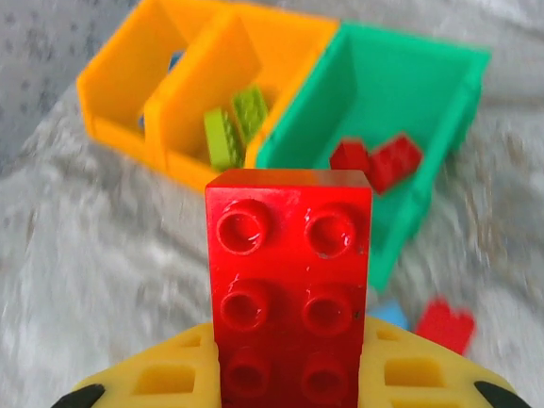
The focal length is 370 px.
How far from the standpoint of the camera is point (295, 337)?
0.073m

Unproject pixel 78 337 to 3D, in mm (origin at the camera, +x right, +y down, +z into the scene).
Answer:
(-185, 128, 355)

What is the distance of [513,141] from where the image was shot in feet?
0.985

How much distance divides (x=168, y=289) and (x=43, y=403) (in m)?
0.151

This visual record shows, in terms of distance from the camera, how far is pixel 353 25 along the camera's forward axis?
0.300 m

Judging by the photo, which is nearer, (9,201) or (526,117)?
(526,117)

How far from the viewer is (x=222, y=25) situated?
13.86 inches

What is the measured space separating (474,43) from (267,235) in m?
0.380

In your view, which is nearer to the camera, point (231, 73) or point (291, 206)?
point (291, 206)

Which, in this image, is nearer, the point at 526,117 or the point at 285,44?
the point at 526,117

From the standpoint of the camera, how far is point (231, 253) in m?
0.072

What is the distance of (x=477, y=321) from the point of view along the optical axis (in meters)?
0.257

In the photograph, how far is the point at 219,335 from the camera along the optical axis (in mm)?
75

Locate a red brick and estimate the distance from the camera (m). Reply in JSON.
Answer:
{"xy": [290, 278], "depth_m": 0.071}

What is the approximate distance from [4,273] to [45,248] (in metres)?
0.057

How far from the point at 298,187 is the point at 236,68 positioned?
0.349 m

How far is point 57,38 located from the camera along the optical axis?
21.91 inches

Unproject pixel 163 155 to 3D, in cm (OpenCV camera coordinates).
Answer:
(-10.2, -4.6, 35.0)
